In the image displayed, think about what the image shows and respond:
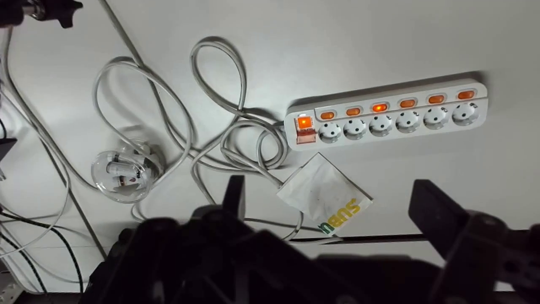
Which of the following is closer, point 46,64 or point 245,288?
point 245,288

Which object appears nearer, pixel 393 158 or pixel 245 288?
pixel 245 288

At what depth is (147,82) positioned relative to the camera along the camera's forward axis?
57.2cm

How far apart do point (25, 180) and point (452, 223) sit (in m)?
0.886

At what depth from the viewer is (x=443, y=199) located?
13.4cm

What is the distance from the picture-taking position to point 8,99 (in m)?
0.630

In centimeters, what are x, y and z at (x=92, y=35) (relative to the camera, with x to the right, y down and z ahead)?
(-31.5, -20.8, 54.4)

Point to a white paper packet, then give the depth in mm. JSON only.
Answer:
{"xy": [322, 190], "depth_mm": 627}

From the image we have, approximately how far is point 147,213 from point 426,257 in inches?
25.04

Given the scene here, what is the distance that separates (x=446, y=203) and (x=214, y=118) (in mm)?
500

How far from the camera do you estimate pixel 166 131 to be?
1.988 feet

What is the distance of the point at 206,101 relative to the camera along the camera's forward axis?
57.4cm

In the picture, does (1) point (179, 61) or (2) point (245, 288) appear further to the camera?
(1) point (179, 61)

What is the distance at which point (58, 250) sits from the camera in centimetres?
82.5

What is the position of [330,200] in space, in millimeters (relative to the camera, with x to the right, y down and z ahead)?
(120, 97, 634)

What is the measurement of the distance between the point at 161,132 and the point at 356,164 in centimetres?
38.9

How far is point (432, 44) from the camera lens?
1.583 feet

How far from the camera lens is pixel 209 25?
1.683ft

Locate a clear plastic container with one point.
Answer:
(127, 173)
